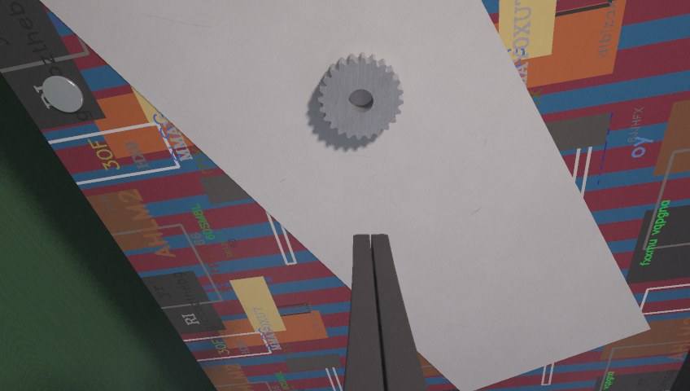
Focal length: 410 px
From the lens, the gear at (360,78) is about twenty-five centimetres away.
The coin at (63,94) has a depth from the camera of twenty-seven centimetres.
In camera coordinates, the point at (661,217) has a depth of thirty-two centimetres.
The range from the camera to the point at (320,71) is twenty-six centimetres.
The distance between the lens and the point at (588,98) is twenty-seven centimetres.
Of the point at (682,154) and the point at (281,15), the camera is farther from the point at (682,154).
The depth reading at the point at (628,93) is twenty-seven centimetres.
